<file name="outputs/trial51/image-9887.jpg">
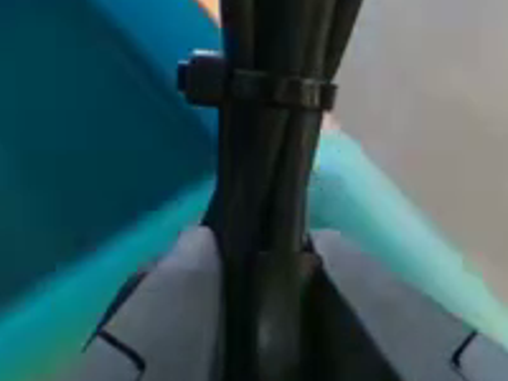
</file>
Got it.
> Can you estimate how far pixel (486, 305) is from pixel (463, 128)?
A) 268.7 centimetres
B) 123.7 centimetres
B)
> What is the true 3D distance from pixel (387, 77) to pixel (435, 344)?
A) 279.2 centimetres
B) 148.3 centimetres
B)
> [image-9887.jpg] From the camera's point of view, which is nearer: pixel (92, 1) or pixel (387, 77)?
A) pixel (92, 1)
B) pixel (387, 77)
A)
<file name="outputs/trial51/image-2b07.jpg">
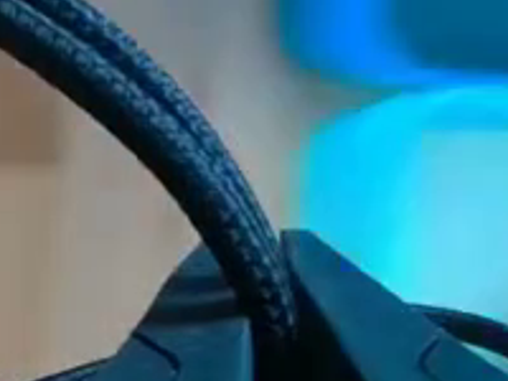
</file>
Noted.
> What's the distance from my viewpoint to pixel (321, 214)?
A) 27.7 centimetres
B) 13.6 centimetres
A)
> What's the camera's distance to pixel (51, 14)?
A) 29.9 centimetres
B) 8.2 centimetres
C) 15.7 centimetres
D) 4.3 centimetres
B)
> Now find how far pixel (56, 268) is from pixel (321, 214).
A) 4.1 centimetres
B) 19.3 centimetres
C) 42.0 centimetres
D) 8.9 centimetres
D)
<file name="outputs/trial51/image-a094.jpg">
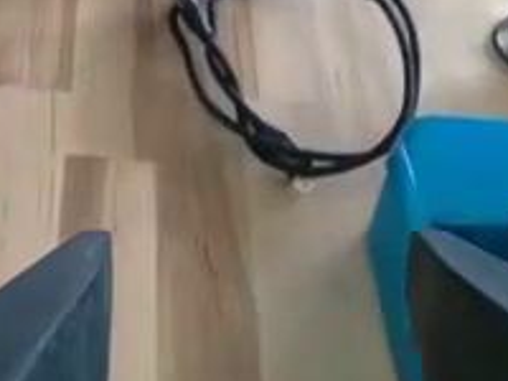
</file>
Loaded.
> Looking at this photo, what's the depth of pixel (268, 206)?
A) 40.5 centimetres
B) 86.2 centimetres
A)
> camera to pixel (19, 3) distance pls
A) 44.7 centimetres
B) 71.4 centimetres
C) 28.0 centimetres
A)
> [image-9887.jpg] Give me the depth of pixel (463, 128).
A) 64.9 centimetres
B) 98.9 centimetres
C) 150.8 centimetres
C)
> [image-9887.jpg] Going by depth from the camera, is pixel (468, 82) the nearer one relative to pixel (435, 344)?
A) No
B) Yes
A)
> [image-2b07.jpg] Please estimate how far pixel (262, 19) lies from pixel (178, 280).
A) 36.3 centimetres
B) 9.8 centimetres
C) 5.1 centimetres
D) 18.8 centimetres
D)
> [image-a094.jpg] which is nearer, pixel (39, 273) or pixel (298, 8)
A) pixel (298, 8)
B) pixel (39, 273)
B)
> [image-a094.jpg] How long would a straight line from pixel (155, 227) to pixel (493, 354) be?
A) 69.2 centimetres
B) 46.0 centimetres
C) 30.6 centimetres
C)
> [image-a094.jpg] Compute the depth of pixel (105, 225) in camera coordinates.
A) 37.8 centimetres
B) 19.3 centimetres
A)
